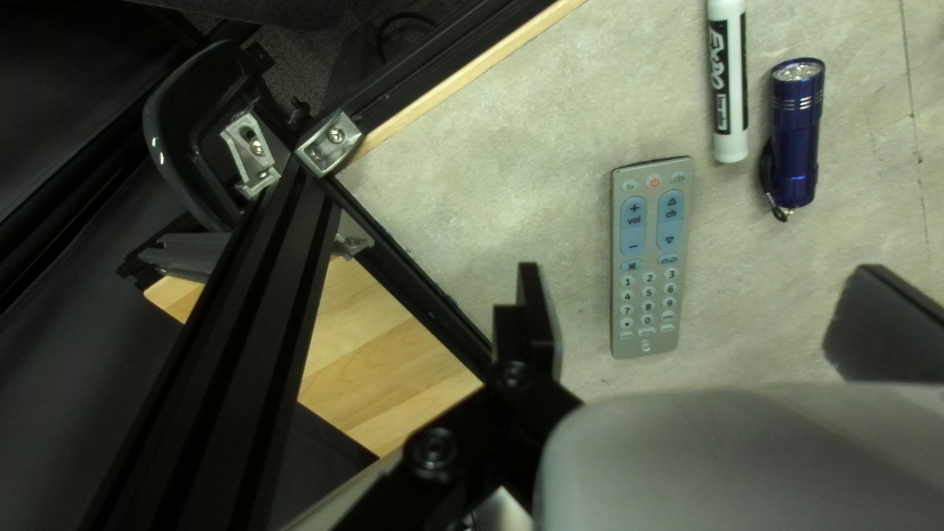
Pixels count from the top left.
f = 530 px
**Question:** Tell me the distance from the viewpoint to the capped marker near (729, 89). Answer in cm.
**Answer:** 27.9cm, roughly.

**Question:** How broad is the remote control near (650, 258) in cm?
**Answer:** Around 4.8cm across.

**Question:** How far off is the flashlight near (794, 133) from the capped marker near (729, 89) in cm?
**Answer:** About 5.0cm.

